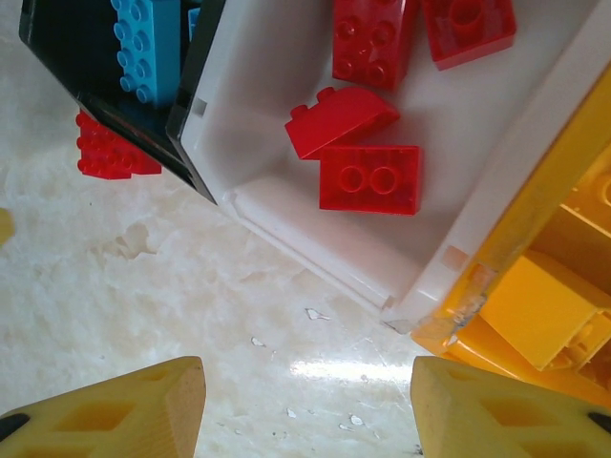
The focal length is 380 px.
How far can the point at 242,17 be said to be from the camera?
0.136m

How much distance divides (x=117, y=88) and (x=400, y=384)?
25.5 centimetres

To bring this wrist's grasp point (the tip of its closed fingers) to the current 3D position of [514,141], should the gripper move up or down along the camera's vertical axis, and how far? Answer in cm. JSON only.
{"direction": "up", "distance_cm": 6.2}

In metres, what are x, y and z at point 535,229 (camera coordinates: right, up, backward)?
(0.066, 0.001, -0.107)

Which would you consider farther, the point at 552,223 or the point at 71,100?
the point at 71,100

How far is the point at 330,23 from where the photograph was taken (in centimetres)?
18.1

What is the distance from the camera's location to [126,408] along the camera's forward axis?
2.70 inches

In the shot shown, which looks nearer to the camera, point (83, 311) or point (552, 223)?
point (552, 223)

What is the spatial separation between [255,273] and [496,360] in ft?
0.497

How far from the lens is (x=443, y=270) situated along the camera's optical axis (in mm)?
121

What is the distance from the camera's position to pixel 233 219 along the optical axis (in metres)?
0.251

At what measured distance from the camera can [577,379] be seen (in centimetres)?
15.0

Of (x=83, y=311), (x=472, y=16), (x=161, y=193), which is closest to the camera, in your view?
(x=472, y=16)

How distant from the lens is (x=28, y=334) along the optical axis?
1.303 ft

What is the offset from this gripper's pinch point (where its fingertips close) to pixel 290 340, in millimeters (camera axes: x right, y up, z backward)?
(-10, -35, -155)

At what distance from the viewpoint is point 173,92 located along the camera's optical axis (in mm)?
241

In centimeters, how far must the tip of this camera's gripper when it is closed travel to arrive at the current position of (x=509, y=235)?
7.1

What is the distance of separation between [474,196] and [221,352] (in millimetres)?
222

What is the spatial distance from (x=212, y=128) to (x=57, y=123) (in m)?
0.240

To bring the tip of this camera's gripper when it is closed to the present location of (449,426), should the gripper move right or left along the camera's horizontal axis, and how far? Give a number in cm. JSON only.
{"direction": "right", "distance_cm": 2.7}

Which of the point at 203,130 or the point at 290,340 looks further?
the point at 290,340

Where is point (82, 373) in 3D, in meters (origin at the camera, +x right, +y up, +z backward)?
(-0.219, -0.138, -0.364)

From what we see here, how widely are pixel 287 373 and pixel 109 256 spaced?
0.182 metres

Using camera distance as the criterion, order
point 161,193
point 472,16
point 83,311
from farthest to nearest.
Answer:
point 83,311
point 161,193
point 472,16

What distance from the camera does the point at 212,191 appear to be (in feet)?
0.632

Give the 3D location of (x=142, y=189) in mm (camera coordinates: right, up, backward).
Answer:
(-124, 33, -284)

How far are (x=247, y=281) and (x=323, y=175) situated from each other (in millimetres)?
102
